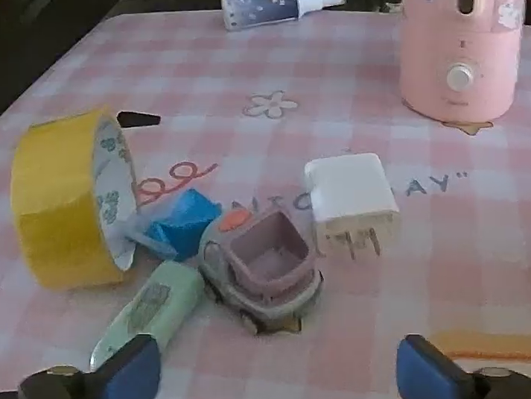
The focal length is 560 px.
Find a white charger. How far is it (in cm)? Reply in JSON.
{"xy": [352, 203], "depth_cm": 28.5}
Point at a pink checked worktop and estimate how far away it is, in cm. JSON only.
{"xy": [332, 75], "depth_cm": 43.6}
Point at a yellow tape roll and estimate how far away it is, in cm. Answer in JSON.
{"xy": [68, 203], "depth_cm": 24.4}
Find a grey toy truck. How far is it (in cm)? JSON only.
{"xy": [261, 274], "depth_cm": 25.4}
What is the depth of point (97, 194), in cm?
28.2
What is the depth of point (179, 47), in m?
0.50
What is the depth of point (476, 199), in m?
0.32
